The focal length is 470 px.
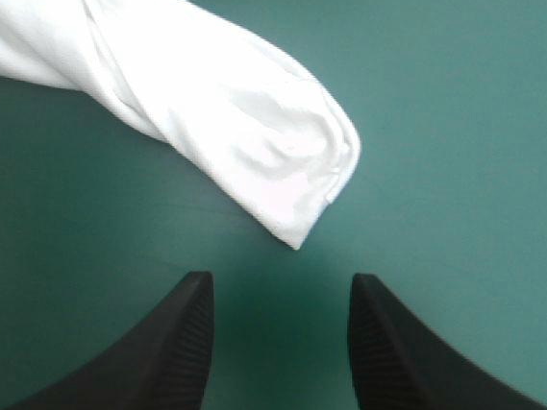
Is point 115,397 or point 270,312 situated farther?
point 270,312

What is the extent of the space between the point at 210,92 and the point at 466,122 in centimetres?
10.1

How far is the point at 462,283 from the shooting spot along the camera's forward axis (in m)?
0.178

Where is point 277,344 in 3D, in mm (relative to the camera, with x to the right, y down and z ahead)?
(1, 51, 176)

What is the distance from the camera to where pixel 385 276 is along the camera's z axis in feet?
0.585

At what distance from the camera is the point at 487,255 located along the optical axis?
179mm

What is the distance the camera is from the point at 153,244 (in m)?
0.180

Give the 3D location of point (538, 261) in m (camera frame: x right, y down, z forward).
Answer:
(0.099, 0.021, 0.179)

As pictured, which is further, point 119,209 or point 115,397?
point 119,209

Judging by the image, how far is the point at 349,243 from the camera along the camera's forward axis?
180 mm

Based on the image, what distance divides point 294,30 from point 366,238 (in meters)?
0.090

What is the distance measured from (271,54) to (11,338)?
0.143 m

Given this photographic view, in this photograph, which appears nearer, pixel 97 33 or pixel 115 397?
pixel 115 397

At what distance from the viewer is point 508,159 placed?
0.185 meters

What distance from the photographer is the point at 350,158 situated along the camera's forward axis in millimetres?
179

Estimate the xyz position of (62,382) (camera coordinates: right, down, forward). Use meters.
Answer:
(-0.032, 0.027, 0.074)

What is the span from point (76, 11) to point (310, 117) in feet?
0.307

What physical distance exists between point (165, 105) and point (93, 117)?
3.4 centimetres

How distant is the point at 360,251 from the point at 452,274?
0.114ft

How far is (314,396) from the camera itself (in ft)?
0.567

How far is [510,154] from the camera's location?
18.5 centimetres
